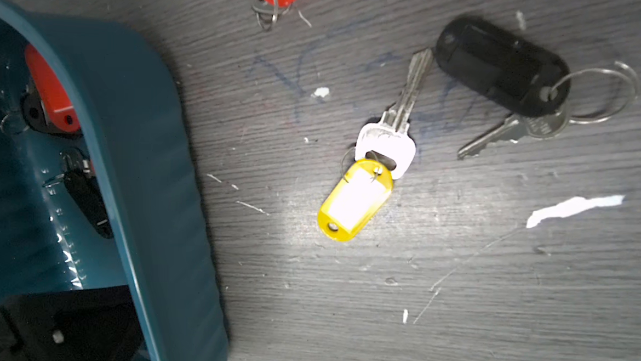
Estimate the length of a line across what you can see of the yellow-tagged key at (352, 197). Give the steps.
Real size ≈ 2.2 cm
Edges: (336, 185), (373, 214)
Size in the image = √((373 - 336)² + (214 - 185)²) = 47 px
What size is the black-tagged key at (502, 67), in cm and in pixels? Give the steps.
Real size ≈ 5.0 cm
Edges: (440, 36), (565, 99)
Size in the image = √((565 - 440)² + (99 - 36)²) = 140 px
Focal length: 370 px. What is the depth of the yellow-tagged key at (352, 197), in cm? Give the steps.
Depth = focal length × real size / size in the image = 370 × 2.2 / 47 = 17.3 cm
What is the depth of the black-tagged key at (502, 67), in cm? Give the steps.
Depth = focal length × real size / size in the image = 370 × 5.0 / 140 = 13.2 cm
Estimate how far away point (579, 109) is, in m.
0.135
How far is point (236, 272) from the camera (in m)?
0.231
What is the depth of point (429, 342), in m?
0.195
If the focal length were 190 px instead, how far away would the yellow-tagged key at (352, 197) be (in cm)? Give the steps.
Depth = focal length × real size / size in the image = 190 × 2.2 / 47 = 8.9 cm
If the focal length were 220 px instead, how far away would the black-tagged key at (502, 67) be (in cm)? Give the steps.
Depth = focal length × real size / size in the image = 220 × 5.0 / 140 = 7.9 cm
